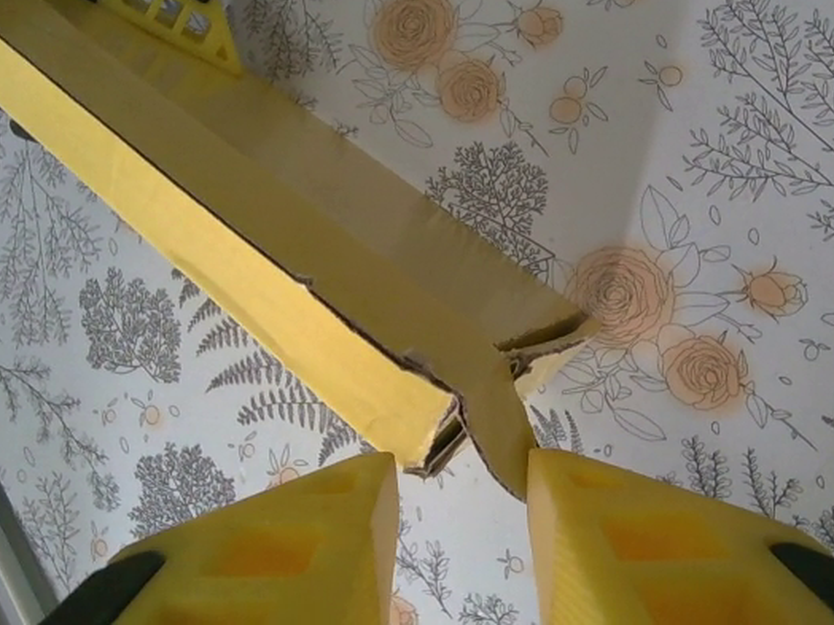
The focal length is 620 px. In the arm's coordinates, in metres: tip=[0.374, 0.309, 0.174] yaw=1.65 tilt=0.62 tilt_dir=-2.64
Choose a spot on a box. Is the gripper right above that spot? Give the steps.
Box: pixel (137, 115)
Going straight down, the gripper lands at: (487, 457)
Offset right in the image ≈ -0.082 m
Offset up in the image ≈ 0.073 m
Image right, in the arm's axes = (cos(yaw), sin(yaw)) = (cos(1.65), sin(1.65)) = (-0.079, 0.997)
Image up, in the arm's axes = (-sin(yaw), cos(yaw)) = (-0.997, -0.079)
Move = offset right × image right + offset up × image up = -0.082 × (-0.079, 0.997) + 0.073 × (-0.997, -0.079) = (-0.066, -0.088) m
Goal = tip + move = (0.374, 0.309) + (-0.066, -0.088) = (0.308, 0.221) m
Length of the move = √((-0.066)² + (-0.088)²) = 0.110 m
Lined up (within 0.02 m)? 0.110 ≥ 0.02, so no
